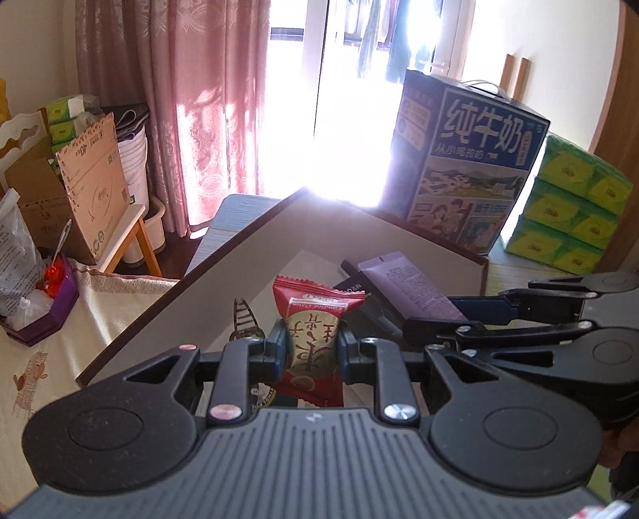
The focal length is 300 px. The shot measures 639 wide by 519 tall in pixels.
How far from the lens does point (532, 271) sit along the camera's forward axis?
493 millimetres

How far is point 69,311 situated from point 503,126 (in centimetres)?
104.0

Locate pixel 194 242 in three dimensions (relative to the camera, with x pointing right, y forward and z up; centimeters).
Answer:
(-67.3, 157.8, 6.8)

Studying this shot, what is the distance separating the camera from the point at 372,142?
61.23 inches

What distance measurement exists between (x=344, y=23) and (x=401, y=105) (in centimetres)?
131.7

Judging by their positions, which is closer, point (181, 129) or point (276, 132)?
point (181, 129)

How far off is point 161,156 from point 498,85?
1.472 metres

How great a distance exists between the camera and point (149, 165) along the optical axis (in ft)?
4.191

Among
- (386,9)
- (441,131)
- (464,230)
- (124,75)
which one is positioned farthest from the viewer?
(386,9)

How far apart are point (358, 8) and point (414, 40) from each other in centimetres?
37.3

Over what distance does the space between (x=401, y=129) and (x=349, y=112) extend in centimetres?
121.6

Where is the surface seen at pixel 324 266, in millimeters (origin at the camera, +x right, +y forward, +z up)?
(15, 441, -17)

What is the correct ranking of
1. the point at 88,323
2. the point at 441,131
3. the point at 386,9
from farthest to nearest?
the point at 386,9, the point at 88,323, the point at 441,131

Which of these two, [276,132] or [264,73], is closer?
[264,73]

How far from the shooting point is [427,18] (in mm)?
1140

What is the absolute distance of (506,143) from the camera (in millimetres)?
337

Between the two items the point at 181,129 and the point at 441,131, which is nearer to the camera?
the point at 441,131

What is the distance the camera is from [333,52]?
125.9 cm

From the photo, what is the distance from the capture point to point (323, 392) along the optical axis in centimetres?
12.3

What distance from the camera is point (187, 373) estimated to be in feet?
0.249

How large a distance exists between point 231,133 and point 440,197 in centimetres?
118.6

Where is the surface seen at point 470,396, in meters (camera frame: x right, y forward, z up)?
(0.039, 0.061, -0.035)

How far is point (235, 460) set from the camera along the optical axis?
4.5 centimetres
